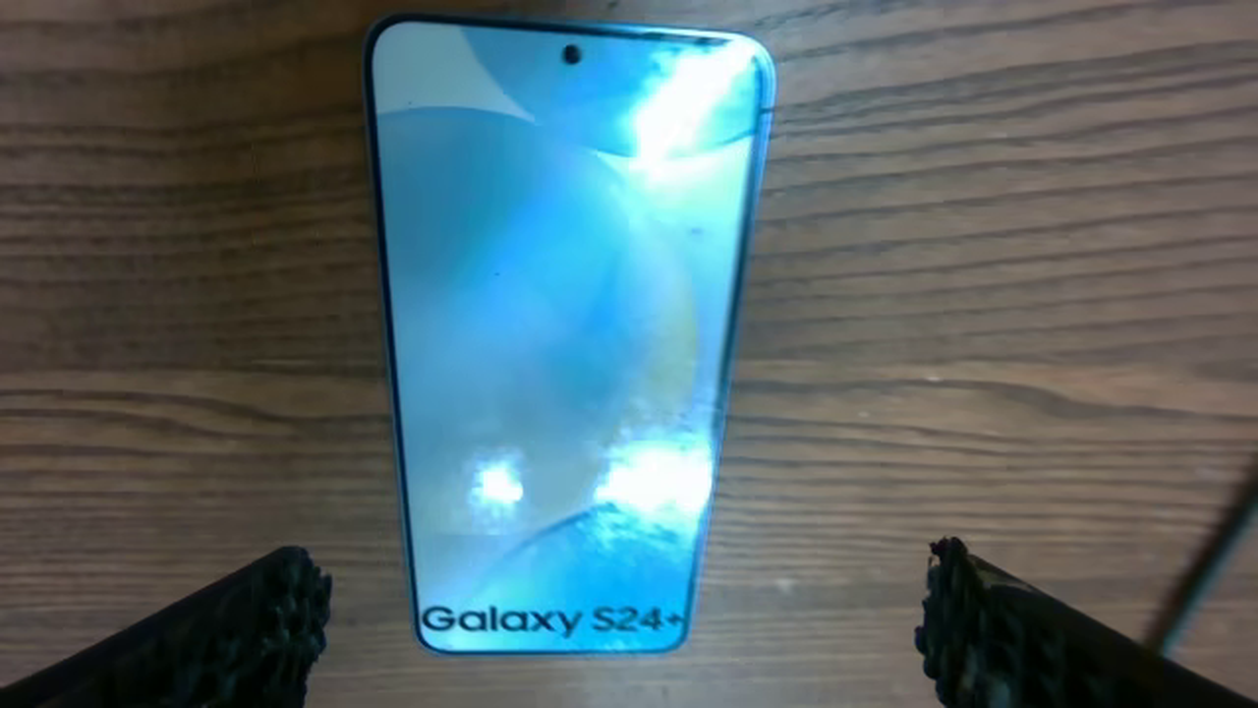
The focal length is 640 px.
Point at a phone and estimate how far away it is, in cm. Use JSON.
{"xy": [571, 136], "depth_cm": 12.1}
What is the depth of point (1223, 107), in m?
0.138
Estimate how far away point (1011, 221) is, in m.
0.145
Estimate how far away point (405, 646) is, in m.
0.186
